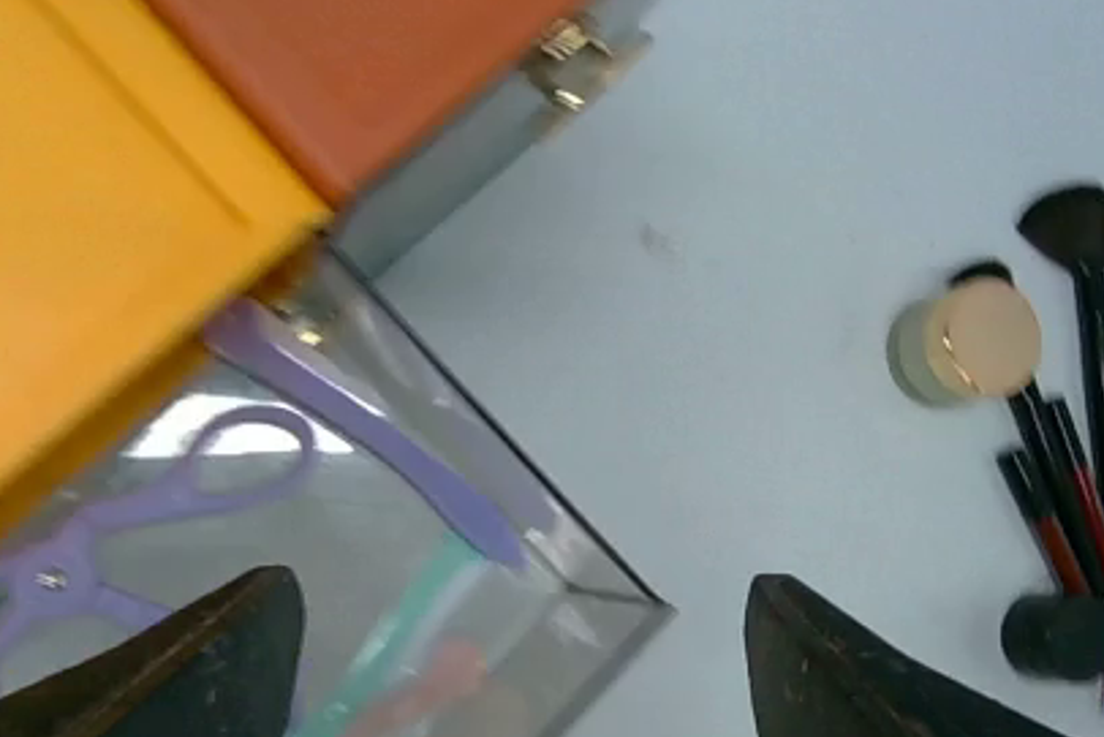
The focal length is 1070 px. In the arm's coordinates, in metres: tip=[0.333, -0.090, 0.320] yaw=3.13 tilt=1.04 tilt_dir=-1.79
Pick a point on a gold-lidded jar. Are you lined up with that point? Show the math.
Gold-lidded jar: at (963, 344)
Spot straight below the gripper: (299, 593)
Offset right in the image ≈ 0.292 m
Offset up in the image ≈ 0.118 m
Image right, in the arm's axes = (cos(yaw), sin(yaw)) = (cos(3.13), sin(3.13)) = (-1.000, 0.012)
Image up, in the arm's axes = (-sin(yaw), cos(yaw)) = (-0.012, -1.000)
Move = offset right * image right + offset up * image up = 0.292 * (-1.000, 0.012) + 0.118 * (-0.012, -1.000) = (-0.293, -0.114) m
Goal = tip + move = (0.333, -0.090) + (-0.293, -0.114) = (0.040, -0.204) m
Distance to move = sqrt((-0.293)^2 + (-0.114)^2) = 0.314 m
Lined up (within 0.02 m)? 0.314 >= 0.02, so no
